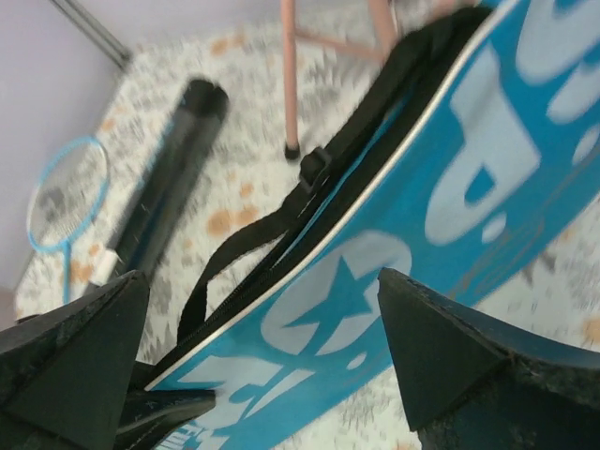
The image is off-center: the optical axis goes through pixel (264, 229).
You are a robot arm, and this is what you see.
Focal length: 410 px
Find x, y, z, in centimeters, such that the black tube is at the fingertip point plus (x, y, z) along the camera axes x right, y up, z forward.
(-13.8, 5.2, 37.5)

